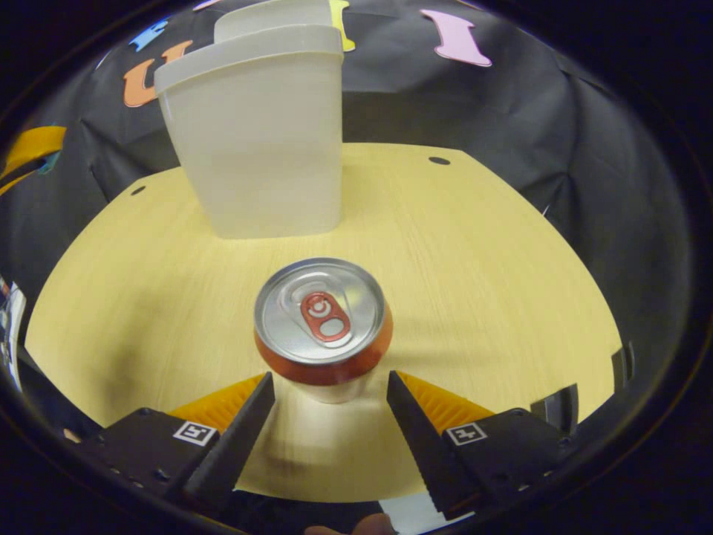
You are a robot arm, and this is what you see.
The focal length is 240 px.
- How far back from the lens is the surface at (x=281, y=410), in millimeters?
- approx. 141 mm
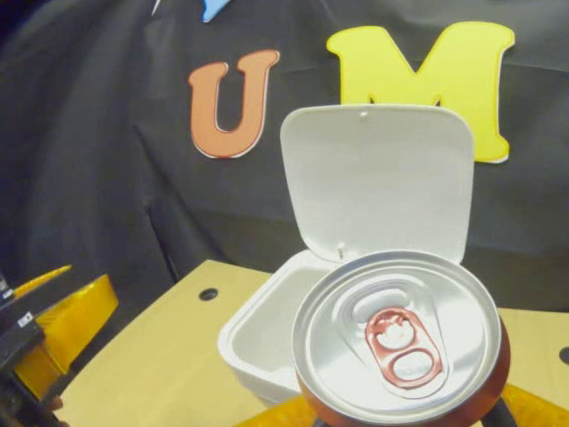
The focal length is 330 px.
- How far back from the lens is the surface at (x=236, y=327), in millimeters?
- approx. 258 mm
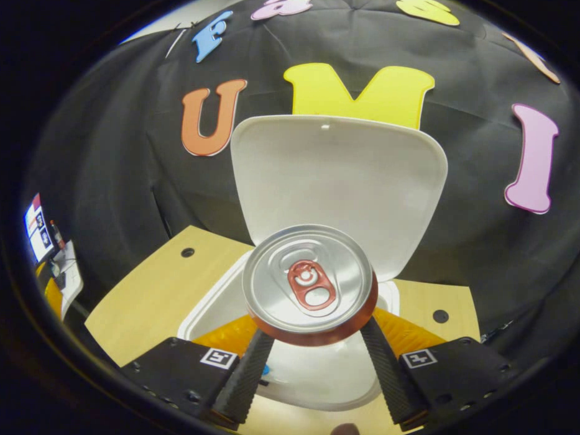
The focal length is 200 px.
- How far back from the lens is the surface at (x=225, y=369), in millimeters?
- approx. 54 mm
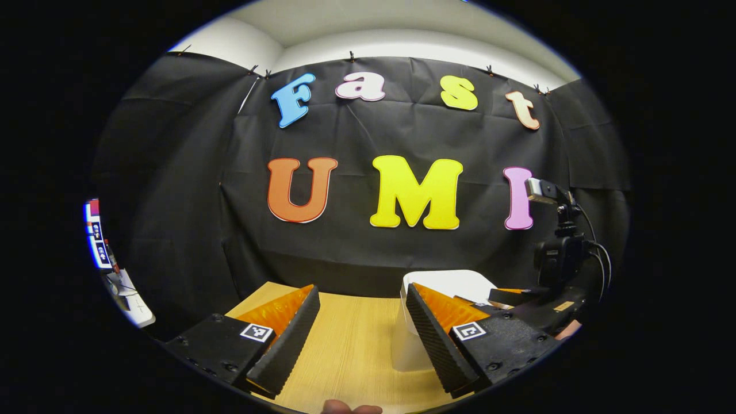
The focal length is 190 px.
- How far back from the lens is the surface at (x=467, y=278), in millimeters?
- approx. 356 mm
